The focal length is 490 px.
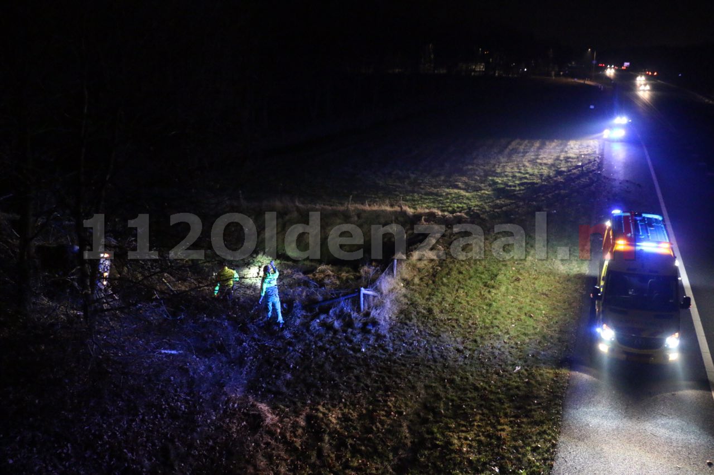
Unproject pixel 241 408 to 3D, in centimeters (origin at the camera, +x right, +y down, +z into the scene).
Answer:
(-220, 326, 938)

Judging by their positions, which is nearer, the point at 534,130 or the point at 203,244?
the point at 203,244

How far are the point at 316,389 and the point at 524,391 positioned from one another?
4243mm

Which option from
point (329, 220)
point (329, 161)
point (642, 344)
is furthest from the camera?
point (329, 161)

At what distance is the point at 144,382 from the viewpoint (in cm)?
872

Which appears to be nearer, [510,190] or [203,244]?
[203,244]

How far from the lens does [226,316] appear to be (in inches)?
492

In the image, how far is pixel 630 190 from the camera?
22.6 m

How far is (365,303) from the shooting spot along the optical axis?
14.1 m

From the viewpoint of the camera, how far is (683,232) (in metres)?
18.5

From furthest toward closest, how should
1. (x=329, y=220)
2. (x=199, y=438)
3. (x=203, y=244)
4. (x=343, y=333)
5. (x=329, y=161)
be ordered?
(x=329, y=161) → (x=329, y=220) → (x=203, y=244) → (x=343, y=333) → (x=199, y=438)

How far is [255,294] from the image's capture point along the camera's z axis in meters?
14.7

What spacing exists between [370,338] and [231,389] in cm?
392

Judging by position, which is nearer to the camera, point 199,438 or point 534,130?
point 199,438

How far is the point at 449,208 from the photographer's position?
21734mm

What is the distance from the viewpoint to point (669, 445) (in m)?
8.12

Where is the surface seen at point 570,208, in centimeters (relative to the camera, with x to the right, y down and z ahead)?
(896, -121, 2062)

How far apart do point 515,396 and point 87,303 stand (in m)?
8.14

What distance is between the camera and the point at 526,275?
15516 mm

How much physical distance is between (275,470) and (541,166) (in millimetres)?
24604

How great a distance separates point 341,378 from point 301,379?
33.8 inches

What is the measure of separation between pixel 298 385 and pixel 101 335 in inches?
157

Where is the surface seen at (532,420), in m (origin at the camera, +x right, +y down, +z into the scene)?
(3.17, 3.30, 8.86)
